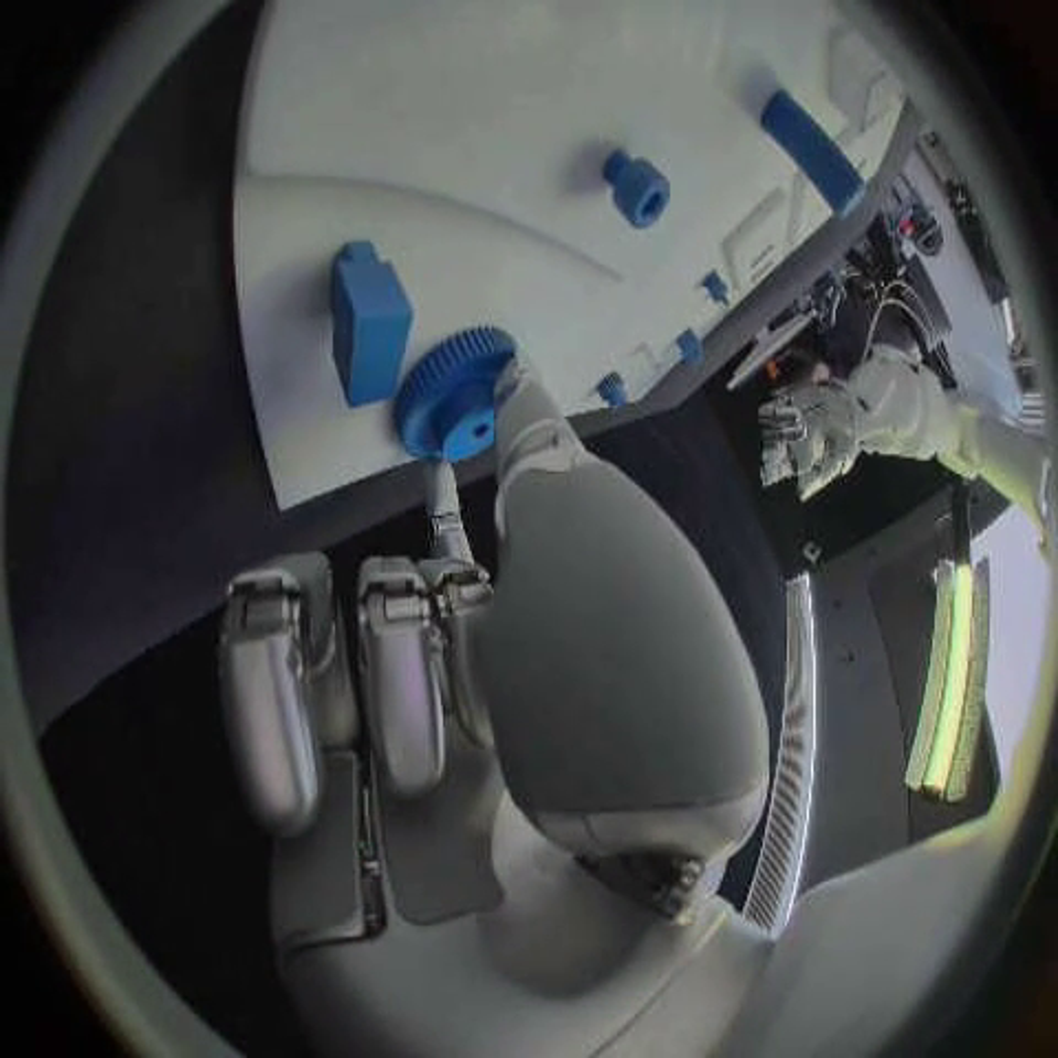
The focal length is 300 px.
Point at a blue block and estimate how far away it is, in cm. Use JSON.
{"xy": [371, 320], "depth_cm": 4.5}
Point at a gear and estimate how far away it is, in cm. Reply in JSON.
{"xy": [457, 395], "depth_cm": 10.2}
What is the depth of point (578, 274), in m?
0.099
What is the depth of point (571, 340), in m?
0.145
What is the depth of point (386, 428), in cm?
11.8
